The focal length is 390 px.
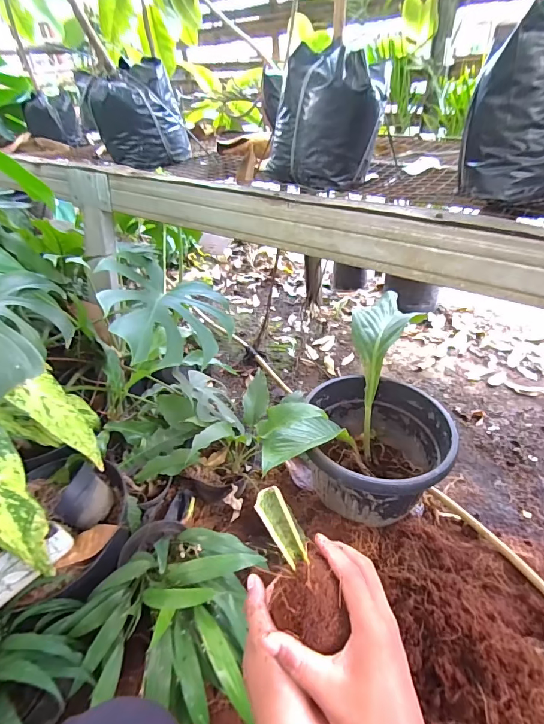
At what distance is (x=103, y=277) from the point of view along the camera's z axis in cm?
93.0

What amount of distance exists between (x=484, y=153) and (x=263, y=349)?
1.07 meters

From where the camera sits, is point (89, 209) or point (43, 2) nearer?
point (89, 209)

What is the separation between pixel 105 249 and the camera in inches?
35.23

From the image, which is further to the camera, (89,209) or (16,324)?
(89,209)

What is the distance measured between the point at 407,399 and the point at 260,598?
71.2 cm

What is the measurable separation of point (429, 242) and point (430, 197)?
142 mm

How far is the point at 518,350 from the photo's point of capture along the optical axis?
149.2 cm

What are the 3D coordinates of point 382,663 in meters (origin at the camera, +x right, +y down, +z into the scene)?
(0.082, 0.226, 0.292)

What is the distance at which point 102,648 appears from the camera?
0.58m

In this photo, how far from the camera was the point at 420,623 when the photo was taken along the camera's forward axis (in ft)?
2.22

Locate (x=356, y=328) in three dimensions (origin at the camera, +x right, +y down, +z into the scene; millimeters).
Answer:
(218, -86, 1011)

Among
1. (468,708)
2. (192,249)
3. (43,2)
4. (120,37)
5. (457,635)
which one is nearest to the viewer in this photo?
(468,708)

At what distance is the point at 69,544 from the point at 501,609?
0.79 meters

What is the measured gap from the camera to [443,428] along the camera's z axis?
87.1 cm

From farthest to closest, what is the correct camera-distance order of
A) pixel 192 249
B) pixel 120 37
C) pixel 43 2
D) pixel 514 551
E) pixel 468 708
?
pixel 192 249 → pixel 120 37 → pixel 43 2 → pixel 514 551 → pixel 468 708

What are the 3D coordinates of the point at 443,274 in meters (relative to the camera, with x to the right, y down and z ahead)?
(0.220, -0.113, 0.504)

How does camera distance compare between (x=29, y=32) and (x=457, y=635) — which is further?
(x=29, y=32)

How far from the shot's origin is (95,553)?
2.241ft

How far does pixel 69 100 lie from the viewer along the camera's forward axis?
3.928 ft

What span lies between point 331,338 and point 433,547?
88.7 centimetres

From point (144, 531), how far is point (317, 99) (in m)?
0.86

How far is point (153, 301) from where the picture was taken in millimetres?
697
